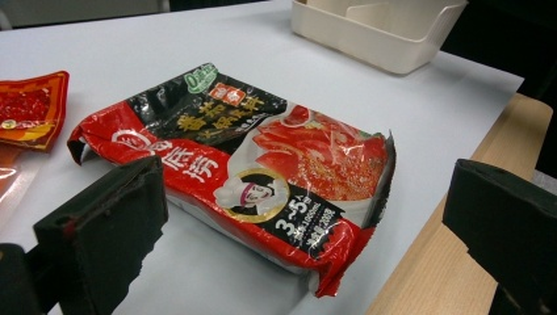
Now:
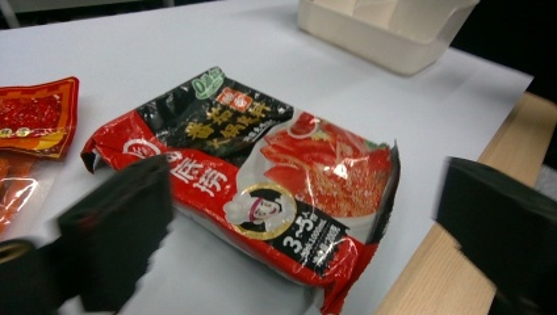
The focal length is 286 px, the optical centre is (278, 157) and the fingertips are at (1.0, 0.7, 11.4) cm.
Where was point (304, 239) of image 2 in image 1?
[297, 222]
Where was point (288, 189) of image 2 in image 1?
[281, 174]
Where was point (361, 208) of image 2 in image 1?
[357, 192]
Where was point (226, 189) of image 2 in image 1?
[217, 175]
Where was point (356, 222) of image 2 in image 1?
[352, 206]
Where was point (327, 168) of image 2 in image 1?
[321, 154]
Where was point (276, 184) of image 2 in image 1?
[268, 169]
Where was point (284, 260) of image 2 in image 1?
[276, 243]
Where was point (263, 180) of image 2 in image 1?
[255, 166]
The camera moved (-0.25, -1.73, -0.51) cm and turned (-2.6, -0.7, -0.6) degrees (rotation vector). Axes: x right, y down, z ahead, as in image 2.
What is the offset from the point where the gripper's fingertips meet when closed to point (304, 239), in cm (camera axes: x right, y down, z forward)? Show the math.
In image 1: (297, 222)
Lens distortion: small
Without the rotation = (297, 222) rotated by (2.6, 0.7, 0.6) degrees = (300, 209)
Shift in y = 209 - 239 = -30 px
Pixels from centre = 209 - 157 = 52 px
Depth = (focal length · move down - pixels from centre · move ahead) / shift = (286 · (-1.73) - 52 · (-0.51)) / (-30) = (-494.78 - (-26.52)) / (-30) = -468.26 / (-30) = 15.6 cm
Right of the camera = (x - centre x) · depth / focal length = (304 - 278) · 15.6 / 286 = 1.4 cm
Down from the camera = (y - centre y) · depth / focal length = (239 - 157) · 15.6 / 286 = 4.5 cm
From the fingertips = (right, down, depth) - fingertips = (1.4, 4.5, 15.6) - (1.0, 0.7, 11.4) = (0.4, 3.8, 4.2) cm
Between the fingers? no
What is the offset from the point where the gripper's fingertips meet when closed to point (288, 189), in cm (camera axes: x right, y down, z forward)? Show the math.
In image 1: (281, 174)
Lens distortion: small
Without the rotation = (281, 174) rotated by (2.6, 0.7, 0.6) degrees = (284, 161)
Shift in y = 161 - 189 = -28 px
Pixels from centre = 161 - 157 = 4 px
Depth = (focal length · move down - pixels from centre · move ahead) / shift = (286 · (-1.73) - 4 · (-0.51)) / (-28) = (-494.78 - (-2.04)) / (-28) = -492.74 / (-28) = 17.6 cm
Right of the camera = (x - centre x) · depth / focal length = (288 - 278) · 17.6 / 286 = 0.6 cm
Down from the camera = (y - centre y) · depth / focal length = (189 - 157) · 17.6 / 286 = 2.0 cm
From the fingertips = (right, down, depth) - fingertips = (0.6, 2.0, 17.6) - (1.0, 0.7, 11.4) = (-0.4, 1.3, 6.2) cm
Between the fingers? no
